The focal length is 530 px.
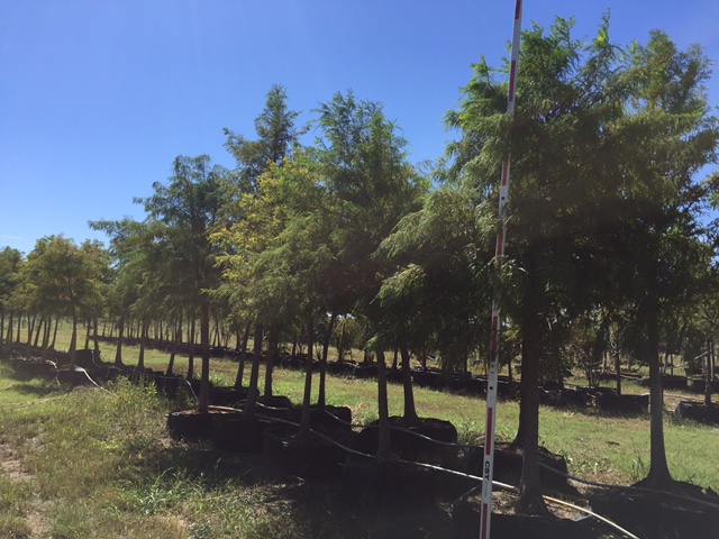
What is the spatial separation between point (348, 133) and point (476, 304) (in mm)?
2981

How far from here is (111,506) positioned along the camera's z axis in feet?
20.2

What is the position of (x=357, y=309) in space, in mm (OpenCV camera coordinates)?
(-20, 474, 6344)

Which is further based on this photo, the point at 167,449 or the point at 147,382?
the point at 147,382

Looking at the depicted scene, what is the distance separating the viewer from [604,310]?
5383 millimetres

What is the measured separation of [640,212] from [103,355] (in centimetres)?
3569

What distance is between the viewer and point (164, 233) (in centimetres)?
1012

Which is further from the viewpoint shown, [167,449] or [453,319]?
[167,449]

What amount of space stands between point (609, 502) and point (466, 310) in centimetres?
262

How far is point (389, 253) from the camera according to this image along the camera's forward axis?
5535 mm

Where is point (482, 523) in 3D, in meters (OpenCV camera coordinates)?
(0.95, 1.95, 4.10)

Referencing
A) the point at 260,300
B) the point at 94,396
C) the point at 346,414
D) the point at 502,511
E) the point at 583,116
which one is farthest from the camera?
the point at 94,396

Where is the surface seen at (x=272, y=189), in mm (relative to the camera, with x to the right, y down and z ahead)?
(-1386, -1279, 8500)

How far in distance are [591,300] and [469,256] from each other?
112cm

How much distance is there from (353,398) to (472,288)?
41.0 feet

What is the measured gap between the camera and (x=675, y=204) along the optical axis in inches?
215

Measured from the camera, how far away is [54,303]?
728 inches

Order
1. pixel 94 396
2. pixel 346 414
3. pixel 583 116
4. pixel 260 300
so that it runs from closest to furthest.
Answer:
pixel 583 116
pixel 260 300
pixel 346 414
pixel 94 396

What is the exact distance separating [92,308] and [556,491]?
1752cm

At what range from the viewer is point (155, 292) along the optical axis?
1059cm

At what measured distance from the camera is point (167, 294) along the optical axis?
10398mm

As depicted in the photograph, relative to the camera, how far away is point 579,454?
9.31 meters

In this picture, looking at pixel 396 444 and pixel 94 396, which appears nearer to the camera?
pixel 396 444
